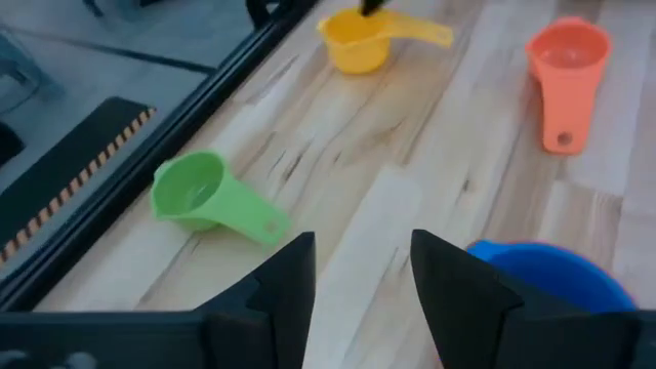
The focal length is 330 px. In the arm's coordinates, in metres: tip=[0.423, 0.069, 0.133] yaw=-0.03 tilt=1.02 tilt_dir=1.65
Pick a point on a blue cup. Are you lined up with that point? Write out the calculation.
Blue cup: pixel (538, 262)
Where the gripper would land if lowered straight down: (388, 346)
Error right in the picture ~ 0.087 m
Error up in the picture ~ 0.026 m
Picture right, in the arm's axes = (cos(yaw), sin(yaw)) = (cos(-0.03), sin(-0.03)) = (1.000, -0.030)
Picture up, in the arm's axes = (-sin(yaw), cos(yaw)) = (0.030, 1.000)
Move = error right * picture right + error up * picture up = 0.087 * (1.000, -0.030) + 0.026 * (0.030, 1.000) = (0.088, 0.023) m
Target = tip + move = (0.423, 0.069) + (0.088, 0.023) = (0.511, 0.092) m
Distance to move = sqrt(0.088**2 + 0.023**2) = 0.091 m
Lined up (within 0.02 m)? 0.091 >= 0.02, so no
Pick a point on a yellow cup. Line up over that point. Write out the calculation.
Yellow cup: pixel (356, 35)
Where the gripper would land if lowered straight down: (388, 346)
Error right in the picture ~ 0.001 m
Error up in the picture ~ 0.315 m
Picture right, in the arm's axes = (cos(yaw), sin(yaw)) = (cos(-0.03), sin(-0.03)) = (1.000, -0.030)
Picture up, in the arm's axes = (-sin(yaw), cos(yaw)) = (0.030, 1.000)
Move = error right * picture right + error up * picture up = 0.001 * (1.000, -0.030) + 0.315 * (0.030, 1.000) = (0.010, 0.315) m
Target = tip + move = (0.423, 0.069) + (0.010, 0.315) = (0.433, 0.384) m
Distance to move = sqrt(0.010**2 + 0.315**2) = 0.315 m
Lined up to begin with (within 0.02 m)? 0.315 >= 0.02, so no
